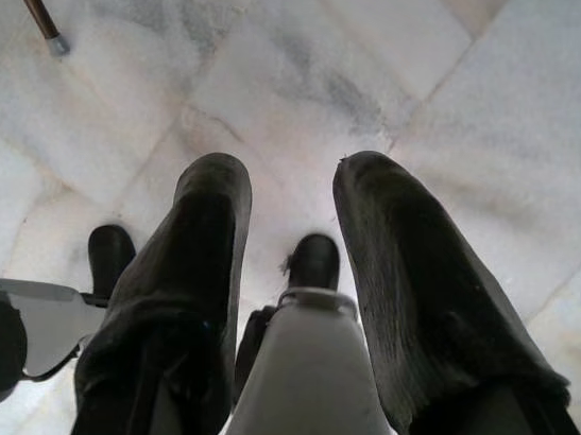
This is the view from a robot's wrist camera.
pixel [154, 44]–pixel [409, 50] distance (centimetres) = 38
distance from camera to pixel [154, 44] (centimetres) = 63
pixel [130, 209] camera range (centimetres) = 64
sensor-to-pixel [409, 50] distance (centimetres) = 62
pixel [130, 209] → pixel [23, 289] length (centimetres) = 27
distance from camera to pixel [23, 289] (centimetres) = 38
pixel [406, 41] z-depth (centimetres) = 63
